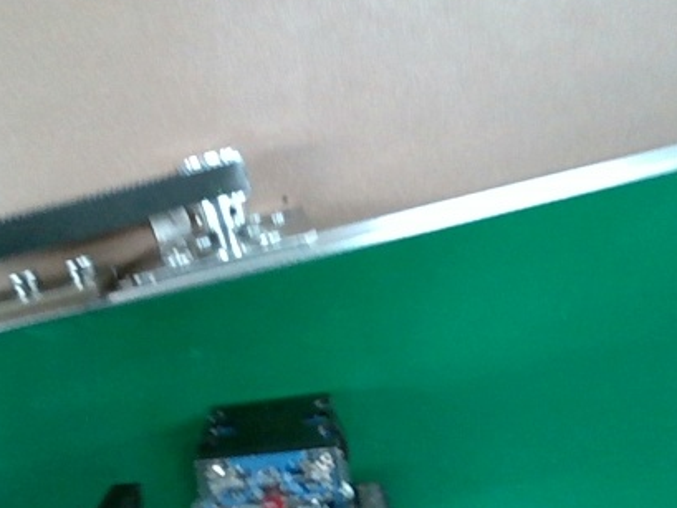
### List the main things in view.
Green surface, silver metal edge, dark belt, metal bracket with bolts, black and blue device, tan surface

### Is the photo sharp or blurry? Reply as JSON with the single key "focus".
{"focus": "blurry"}

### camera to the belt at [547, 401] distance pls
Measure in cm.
17.6

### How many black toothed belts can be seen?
One

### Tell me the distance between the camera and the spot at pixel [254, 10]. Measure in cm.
21.2

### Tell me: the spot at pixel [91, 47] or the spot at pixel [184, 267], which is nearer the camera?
spot at pixel [184, 267]

